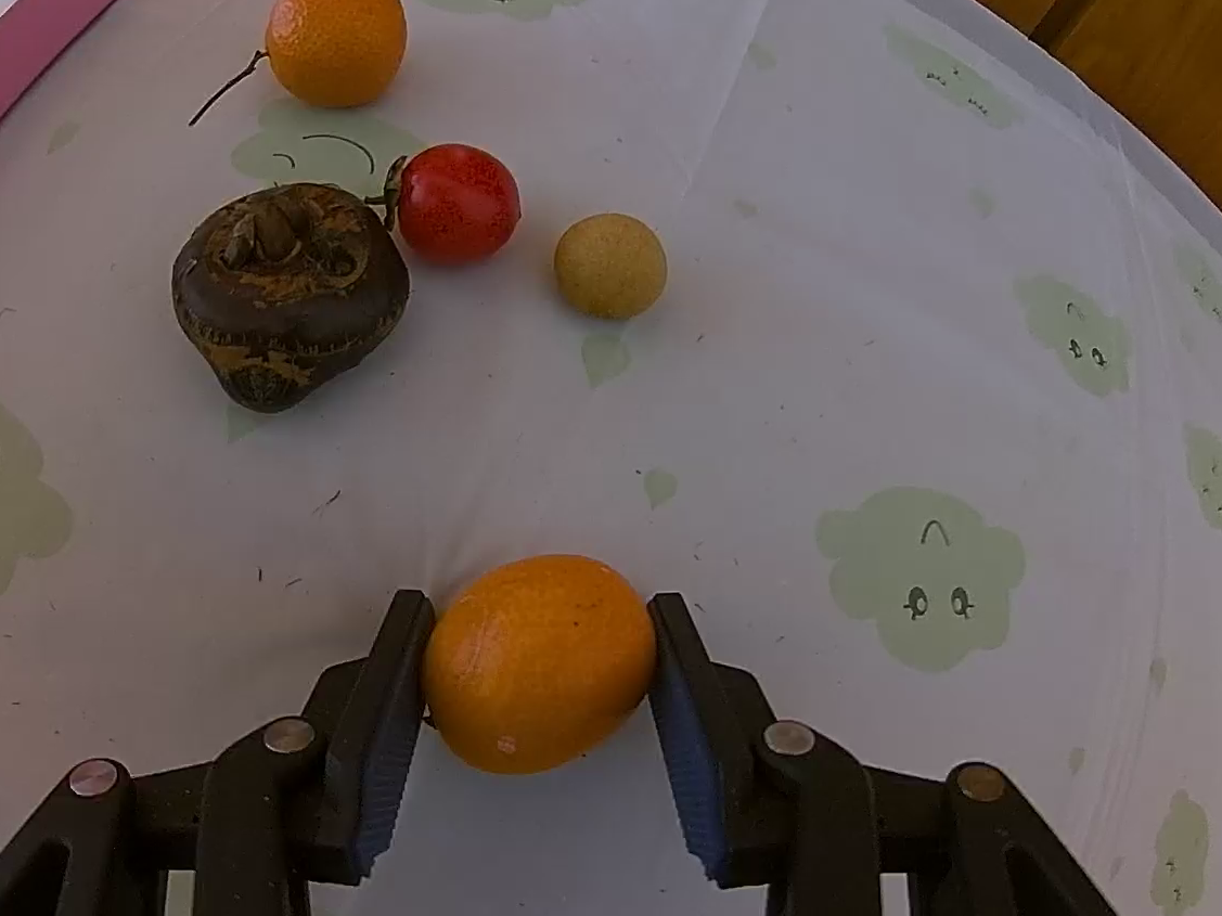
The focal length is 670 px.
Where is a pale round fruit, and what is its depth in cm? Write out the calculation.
Position in the image: (607, 255)
Edge pixels: (554, 266), (666, 266)
Apparent size = 666 - 554 = 112 px
Actual size ≈ 2.4 cm
Distance = focal length * actual size / apparent size = 670 * 2.4 / 112 = 14.4 cm
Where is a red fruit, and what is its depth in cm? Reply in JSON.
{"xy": [457, 192], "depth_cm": 13.6}
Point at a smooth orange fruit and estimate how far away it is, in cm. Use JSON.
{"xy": [541, 657], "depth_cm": 9.7}
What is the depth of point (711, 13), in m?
0.20
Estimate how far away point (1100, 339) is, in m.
0.18
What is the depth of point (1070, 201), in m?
0.20
